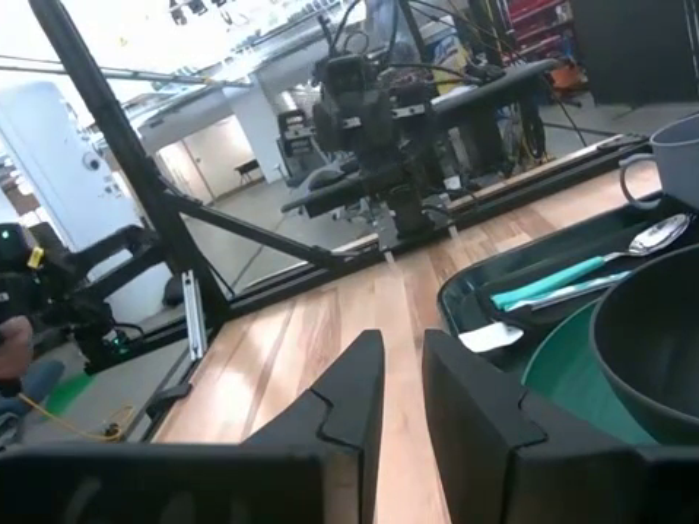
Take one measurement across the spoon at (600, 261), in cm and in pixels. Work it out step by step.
True size ≈ 19.5 cm
Opposite edges: (499, 307), (689, 222)
Size in pixels = √((689 − 499)² + (307 − 222)²) = 208 px
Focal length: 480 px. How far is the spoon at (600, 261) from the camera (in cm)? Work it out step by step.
Distance = focal length × true size / size in pixels = 480 × 19.5 / 208 = 45.0 cm
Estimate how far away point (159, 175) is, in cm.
73.0
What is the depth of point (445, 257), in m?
0.665
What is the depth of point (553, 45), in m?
4.377
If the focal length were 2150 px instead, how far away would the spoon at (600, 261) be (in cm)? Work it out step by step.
Distance = focal length × true size / size in pixels = 2150 × 19.5 / 208 = 201.6 cm
